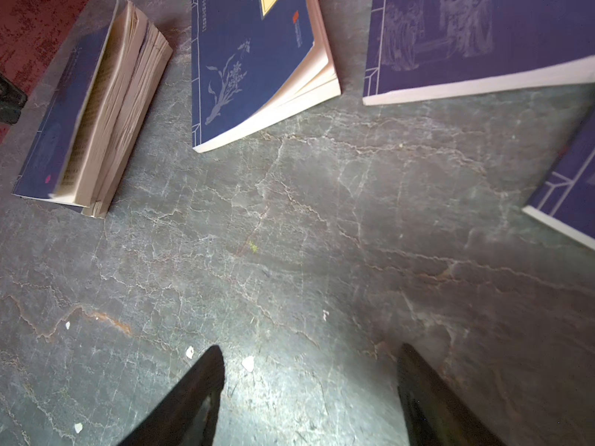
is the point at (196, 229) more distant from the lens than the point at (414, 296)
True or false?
true

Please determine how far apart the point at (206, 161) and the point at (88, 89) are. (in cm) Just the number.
14.2

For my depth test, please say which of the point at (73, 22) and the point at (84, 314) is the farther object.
point at (73, 22)

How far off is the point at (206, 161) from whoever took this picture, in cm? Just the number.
22.4

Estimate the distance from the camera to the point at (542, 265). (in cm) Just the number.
12.0

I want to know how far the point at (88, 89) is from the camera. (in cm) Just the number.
24.8

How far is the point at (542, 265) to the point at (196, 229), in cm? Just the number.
22.4

